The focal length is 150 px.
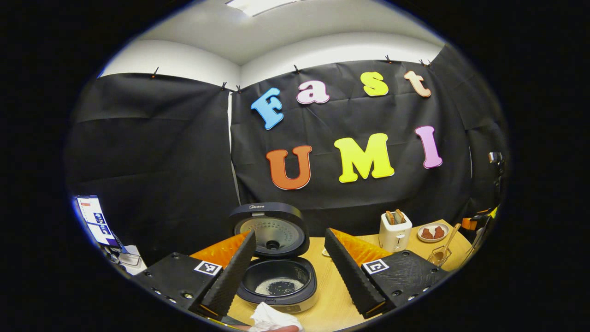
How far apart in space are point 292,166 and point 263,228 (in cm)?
56.9

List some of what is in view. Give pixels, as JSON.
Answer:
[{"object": "rice cooker", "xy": [278, 286]}, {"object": "wooden table", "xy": [334, 306]}]

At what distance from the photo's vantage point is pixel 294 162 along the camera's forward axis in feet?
2.874

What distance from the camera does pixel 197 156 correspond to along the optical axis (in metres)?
0.809

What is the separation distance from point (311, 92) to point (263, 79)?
57.0 cm

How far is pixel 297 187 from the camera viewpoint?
84.4 centimetres

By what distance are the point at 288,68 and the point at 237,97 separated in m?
0.556

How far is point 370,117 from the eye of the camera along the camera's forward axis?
2.400 ft

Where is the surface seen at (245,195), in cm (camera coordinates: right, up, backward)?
(-32.7, -22.8, -97.4)

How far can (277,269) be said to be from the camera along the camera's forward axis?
338mm

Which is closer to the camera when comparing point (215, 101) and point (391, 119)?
point (391, 119)

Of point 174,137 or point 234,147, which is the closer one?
point 174,137

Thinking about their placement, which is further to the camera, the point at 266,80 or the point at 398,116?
the point at 266,80

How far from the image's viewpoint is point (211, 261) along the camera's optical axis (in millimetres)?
73

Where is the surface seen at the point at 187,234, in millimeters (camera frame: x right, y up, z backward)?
(-644, -470, -641)

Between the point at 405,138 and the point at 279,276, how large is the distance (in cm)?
93.2

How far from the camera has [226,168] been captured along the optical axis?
98.6cm

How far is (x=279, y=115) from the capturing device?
0.938 metres
